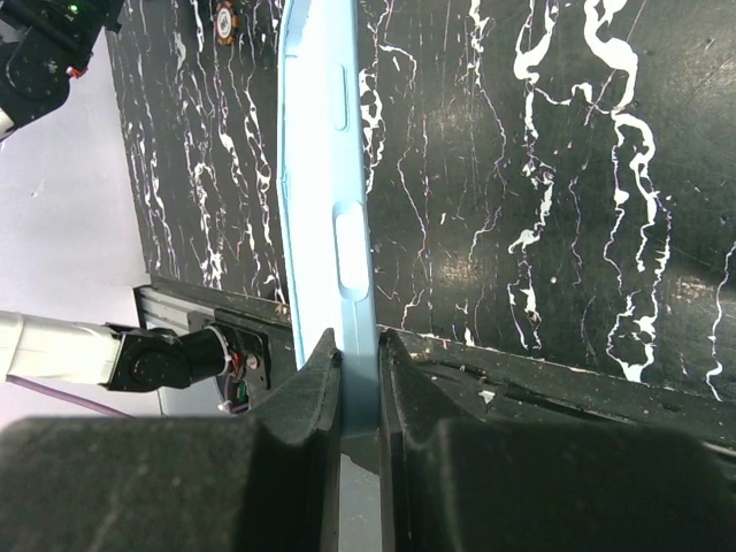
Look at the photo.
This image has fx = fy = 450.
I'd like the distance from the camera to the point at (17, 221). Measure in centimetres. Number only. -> 66.0
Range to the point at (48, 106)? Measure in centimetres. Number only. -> 39.5
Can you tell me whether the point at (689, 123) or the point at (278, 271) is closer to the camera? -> point at (689, 123)
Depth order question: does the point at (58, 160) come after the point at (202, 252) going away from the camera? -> yep
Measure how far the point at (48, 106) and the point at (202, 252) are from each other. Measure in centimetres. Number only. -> 23.4
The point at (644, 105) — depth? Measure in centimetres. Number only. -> 21.9
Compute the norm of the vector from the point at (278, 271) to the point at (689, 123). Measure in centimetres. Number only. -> 36.5
